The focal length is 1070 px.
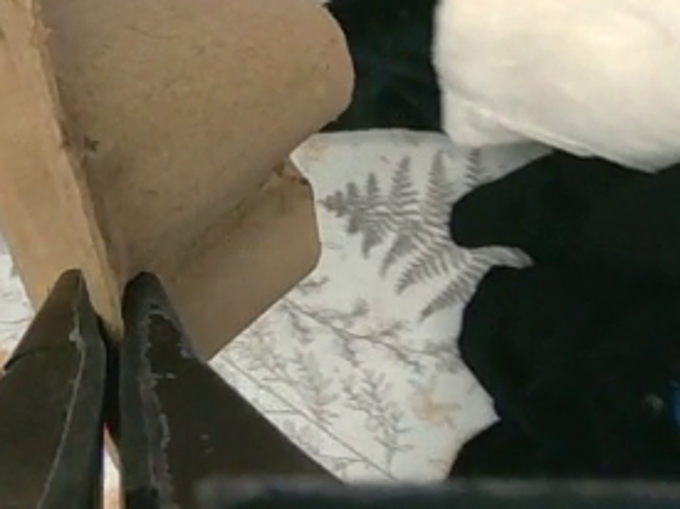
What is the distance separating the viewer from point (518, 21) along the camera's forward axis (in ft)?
1.526

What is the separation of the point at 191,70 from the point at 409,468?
1.423 ft

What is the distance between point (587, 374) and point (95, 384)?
1.416 ft

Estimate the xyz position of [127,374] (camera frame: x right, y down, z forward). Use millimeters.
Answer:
(-21, 12, 103)

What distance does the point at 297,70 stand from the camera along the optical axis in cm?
15.2

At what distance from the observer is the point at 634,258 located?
465 mm

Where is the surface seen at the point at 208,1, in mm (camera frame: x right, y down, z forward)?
(-18, -35, 144)

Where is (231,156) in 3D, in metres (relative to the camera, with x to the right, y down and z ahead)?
(-0.015, -0.013, 0.141)

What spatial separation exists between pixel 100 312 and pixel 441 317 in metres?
0.454

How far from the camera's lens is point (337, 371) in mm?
562

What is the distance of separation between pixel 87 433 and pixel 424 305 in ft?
1.593

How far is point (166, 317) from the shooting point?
0.390 feet

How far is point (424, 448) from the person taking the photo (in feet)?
1.805

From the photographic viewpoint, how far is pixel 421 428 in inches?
21.77

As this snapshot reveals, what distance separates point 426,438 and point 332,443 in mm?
45

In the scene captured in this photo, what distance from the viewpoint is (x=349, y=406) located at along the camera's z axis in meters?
0.557

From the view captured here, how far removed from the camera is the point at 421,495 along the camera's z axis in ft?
0.115

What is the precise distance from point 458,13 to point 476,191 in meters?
0.119
